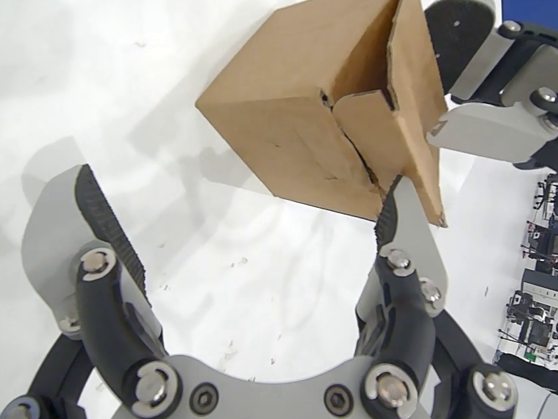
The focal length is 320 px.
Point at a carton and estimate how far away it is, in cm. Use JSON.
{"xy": [295, 113], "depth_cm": 11.9}
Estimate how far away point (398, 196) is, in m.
0.105
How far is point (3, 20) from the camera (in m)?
0.103
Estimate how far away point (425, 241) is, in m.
0.092
